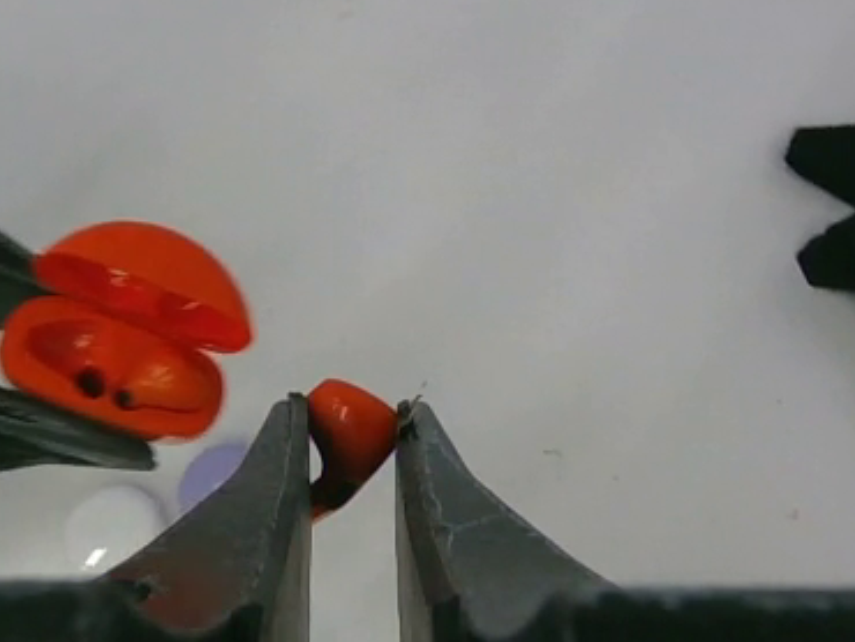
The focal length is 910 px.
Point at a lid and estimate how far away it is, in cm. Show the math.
Location: (135, 269)
Opposite edges: (61, 241), (248, 315)
Size in pixels = sqrt((248 - 61)^2 + (315 - 241)^2) = 201 px
Physical size: about 4.0 cm
Depth = focal length * physical size / size in pixels = 910 * 4.0 / 201 = 18.1 cm
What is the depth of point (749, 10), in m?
0.567
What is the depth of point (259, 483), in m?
0.105
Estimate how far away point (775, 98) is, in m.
0.544
